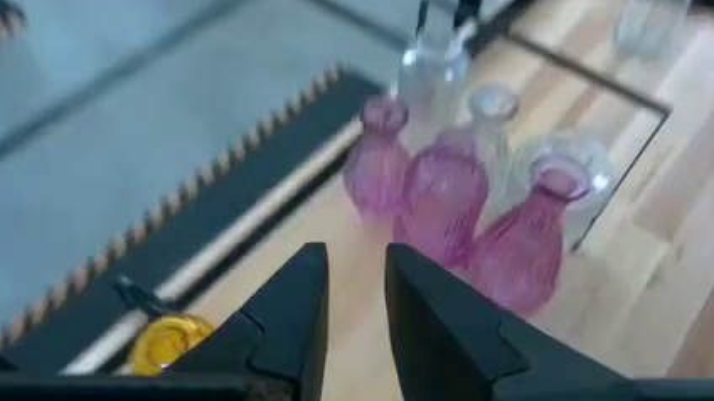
> If you want to line up with the pink vases @ [453, 194], is it a left or a right move?
a. left
b. right
b.
> Looking at this photo, what's the depth of the pink vases @ [453, 194]?
a. 38.3 cm
b. 8.8 cm
c. 18.4 cm
a.
